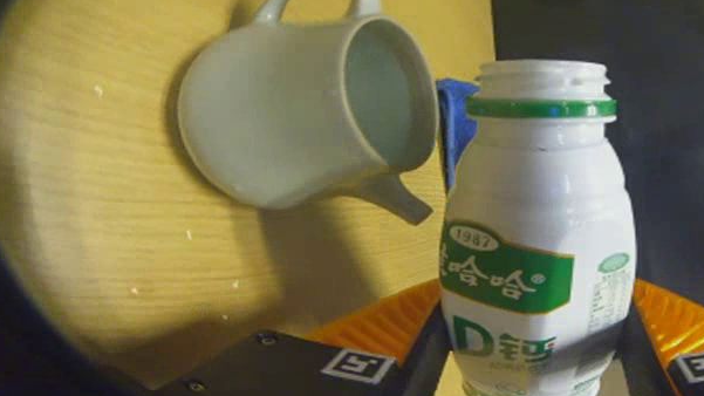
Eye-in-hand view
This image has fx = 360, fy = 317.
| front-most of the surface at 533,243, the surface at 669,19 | The surface at 533,243 |
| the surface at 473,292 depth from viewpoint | 9.4 centimetres |
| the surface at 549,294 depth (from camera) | 7.8 centimetres |
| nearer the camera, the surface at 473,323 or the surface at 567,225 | The surface at 567,225 |
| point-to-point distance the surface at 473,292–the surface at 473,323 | 1.5 centimetres |
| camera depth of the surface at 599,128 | 7.3 centimetres |
